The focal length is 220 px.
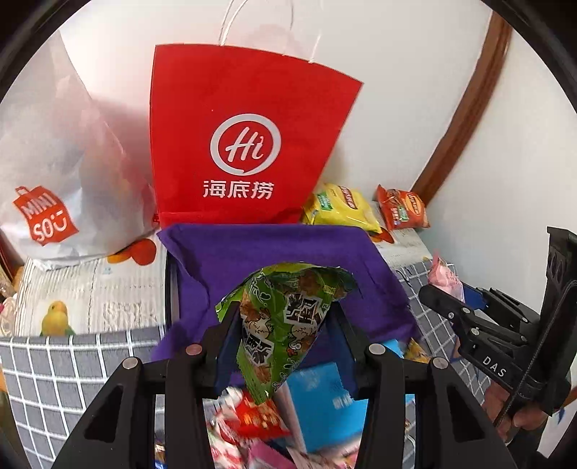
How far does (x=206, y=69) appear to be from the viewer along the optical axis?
150 millimetres

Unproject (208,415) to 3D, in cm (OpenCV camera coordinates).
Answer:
(-8.1, 17.4, 17.8)

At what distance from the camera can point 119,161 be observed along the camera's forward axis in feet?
0.681

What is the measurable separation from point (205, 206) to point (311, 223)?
183mm

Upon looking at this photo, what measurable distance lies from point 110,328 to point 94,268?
102mm

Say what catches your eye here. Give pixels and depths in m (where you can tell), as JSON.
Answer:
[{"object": "fuzzy purple cloth", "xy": [274, 253], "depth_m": 0.344}, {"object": "blue tissue pack", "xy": [321, 404], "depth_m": 0.170}, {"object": "creased white plastic bag", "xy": [54, 162]}, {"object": "crinkly green snack bag", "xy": [285, 321], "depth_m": 0.100}, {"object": "red wrapper", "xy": [258, 415], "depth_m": 0.161}]

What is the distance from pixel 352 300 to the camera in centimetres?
32.3

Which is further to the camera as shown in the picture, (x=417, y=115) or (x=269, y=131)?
(x=417, y=115)

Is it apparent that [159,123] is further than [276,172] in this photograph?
No

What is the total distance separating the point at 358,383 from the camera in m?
0.061

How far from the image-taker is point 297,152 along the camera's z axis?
0.864 ft

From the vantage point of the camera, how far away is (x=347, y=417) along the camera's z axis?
0.166 meters

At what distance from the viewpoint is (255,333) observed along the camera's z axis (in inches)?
3.94

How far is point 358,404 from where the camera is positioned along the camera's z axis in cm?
17.6

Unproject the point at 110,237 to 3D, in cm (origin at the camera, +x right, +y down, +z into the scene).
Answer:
(-23.7, -1.8, 23.4)

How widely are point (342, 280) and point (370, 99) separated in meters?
0.429

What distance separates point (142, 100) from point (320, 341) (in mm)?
438

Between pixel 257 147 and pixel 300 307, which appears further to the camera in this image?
pixel 257 147
